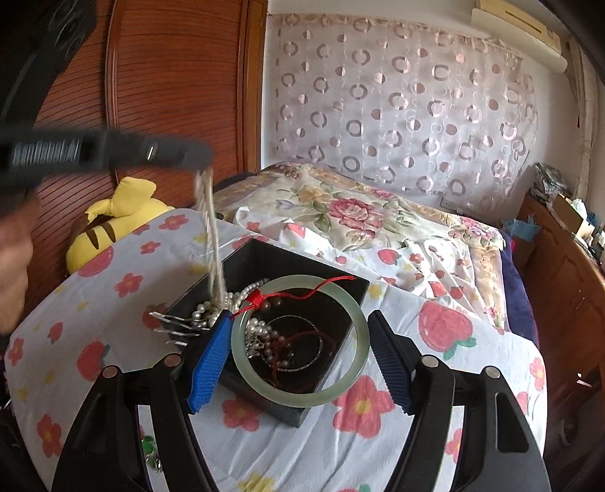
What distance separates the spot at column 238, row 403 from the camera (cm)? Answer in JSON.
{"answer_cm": 15.6}
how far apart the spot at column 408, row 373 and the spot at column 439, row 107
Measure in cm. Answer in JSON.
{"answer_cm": 194.3}
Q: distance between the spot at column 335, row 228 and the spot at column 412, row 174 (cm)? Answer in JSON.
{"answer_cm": 125.9}
